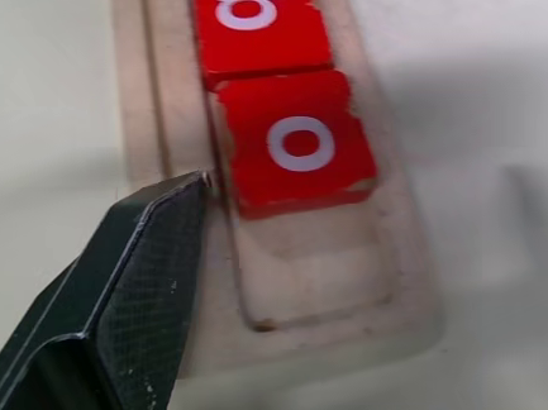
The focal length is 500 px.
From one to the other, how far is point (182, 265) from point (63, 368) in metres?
0.030

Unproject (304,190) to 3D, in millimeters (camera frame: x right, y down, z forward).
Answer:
(6, -3, 103)

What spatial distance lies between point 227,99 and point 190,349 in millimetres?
52

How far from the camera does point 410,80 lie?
12.8 cm

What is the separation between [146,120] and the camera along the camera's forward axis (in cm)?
11.5

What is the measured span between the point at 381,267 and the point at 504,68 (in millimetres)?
71

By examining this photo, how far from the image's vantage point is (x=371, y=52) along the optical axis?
0.129m

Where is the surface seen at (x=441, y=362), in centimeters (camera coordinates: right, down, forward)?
(3.5, 3.2, 10.3)

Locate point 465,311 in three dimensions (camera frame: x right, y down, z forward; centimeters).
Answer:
(4.1, 2.3, 10.6)

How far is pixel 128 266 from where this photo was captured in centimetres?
6.8

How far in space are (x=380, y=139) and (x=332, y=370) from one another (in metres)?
0.054

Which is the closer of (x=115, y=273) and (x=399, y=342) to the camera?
(x=115, y=273)

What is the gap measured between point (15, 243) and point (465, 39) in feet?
0.407

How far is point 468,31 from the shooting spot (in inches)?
5.43

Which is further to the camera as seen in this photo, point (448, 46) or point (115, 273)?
point (448, 46)

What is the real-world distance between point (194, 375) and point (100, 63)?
0.244 feet

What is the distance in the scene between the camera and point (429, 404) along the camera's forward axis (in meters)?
0.100

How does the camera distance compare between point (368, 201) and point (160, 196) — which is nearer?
point (160, 196)

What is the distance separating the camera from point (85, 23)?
0.408ft

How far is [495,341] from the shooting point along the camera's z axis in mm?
104

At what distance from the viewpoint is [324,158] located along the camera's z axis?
0.106 meters
